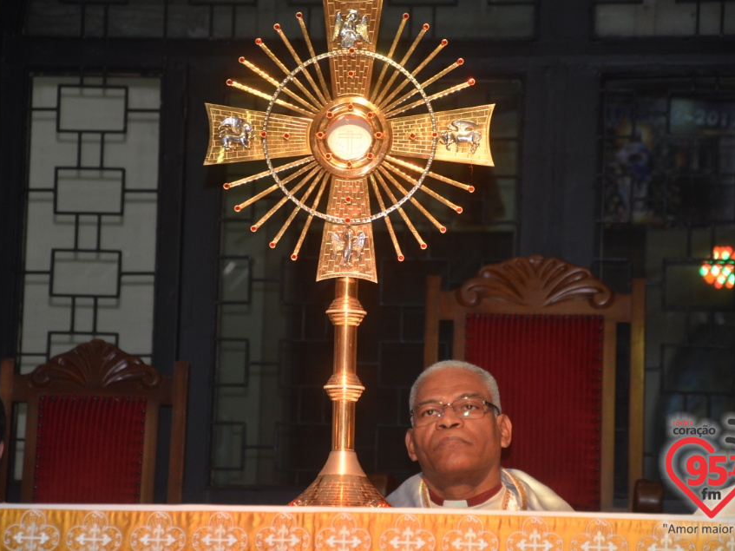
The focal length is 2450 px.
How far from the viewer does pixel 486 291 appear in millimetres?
7331

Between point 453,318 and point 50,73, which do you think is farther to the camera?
point 50,73

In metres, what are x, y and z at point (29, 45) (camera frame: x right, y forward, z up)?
(-1.29, 9.36, 0.88)

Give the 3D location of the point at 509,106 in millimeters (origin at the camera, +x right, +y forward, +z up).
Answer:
(530, 9131, 630)

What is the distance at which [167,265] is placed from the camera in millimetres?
9089

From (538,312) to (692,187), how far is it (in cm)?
179

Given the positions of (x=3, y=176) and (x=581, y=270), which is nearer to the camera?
(x=581, y=270)

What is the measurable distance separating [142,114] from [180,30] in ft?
1.16

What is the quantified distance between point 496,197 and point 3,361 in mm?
2344

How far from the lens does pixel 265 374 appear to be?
9.00 metres

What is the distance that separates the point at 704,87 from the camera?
8972 millimetres

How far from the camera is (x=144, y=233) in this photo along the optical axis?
9.22 m

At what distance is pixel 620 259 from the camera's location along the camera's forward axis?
29.0ft

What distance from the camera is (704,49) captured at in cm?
893

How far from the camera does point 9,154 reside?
30.3 feet

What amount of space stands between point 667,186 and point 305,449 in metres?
1.62

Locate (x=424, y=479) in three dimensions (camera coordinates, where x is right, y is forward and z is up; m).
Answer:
(0.15, 6.50, -0.54)

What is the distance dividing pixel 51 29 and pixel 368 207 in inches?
166

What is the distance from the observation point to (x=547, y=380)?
7135mm

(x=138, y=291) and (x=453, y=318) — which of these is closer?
(x=453, y=318)

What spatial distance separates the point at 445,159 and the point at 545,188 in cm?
323
